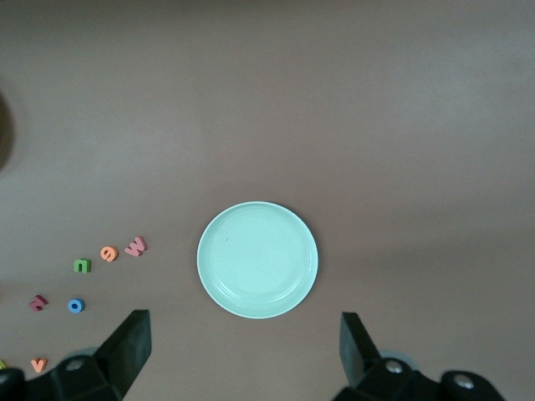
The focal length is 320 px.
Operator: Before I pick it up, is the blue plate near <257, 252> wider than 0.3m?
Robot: no
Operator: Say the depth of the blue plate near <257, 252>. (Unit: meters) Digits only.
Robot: 0.548
